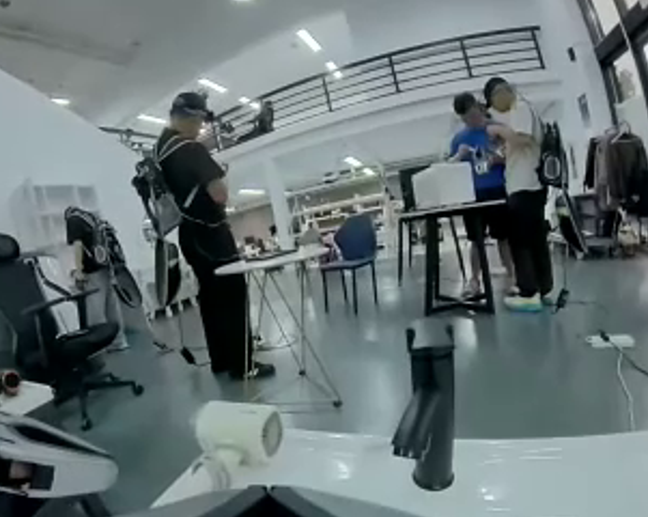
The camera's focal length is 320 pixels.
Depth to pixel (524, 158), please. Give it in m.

2.027 m

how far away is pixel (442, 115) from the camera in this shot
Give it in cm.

524.0 cm

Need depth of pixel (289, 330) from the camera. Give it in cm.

231.1 cm

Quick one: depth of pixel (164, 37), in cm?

557.4 cm

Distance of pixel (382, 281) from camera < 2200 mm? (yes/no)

no

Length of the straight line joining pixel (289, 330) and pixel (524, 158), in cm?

198.0 cm

